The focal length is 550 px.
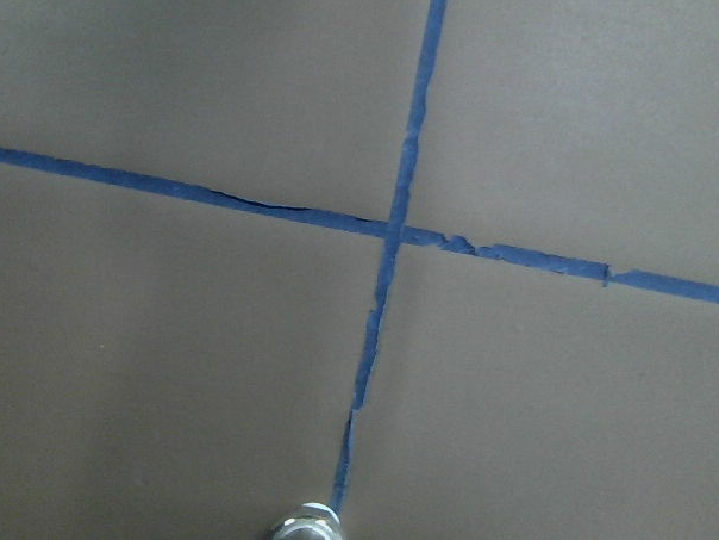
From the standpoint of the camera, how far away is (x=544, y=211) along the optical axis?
329 millimetres

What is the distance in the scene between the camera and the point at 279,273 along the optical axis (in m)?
0.329

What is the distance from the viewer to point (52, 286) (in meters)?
0.331

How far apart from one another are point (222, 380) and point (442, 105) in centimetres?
21.2

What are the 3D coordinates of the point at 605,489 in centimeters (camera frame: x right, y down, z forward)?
(13.9, 12.4, 31.3)

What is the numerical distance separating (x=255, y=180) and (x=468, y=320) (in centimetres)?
15.3

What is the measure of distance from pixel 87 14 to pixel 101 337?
0.206 meters

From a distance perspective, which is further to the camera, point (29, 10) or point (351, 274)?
point (29, 10)

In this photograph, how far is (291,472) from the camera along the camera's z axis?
0.317m

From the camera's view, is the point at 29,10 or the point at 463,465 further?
the point at 29,10

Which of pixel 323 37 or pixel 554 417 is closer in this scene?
pixel 554 417

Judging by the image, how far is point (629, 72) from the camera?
33.6 cm

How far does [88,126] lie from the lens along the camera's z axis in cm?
34.1

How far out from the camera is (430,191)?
33.1 cm

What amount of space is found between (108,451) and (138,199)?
0.150 meters

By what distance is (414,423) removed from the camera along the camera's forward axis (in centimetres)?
31.8

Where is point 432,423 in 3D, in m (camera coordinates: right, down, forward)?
(0.042, 0.088, 0.318)

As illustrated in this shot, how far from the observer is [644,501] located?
312mm

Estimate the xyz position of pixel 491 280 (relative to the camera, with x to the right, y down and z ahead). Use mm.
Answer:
(77, 6, 325)

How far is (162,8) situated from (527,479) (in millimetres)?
363

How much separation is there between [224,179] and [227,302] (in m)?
0.075
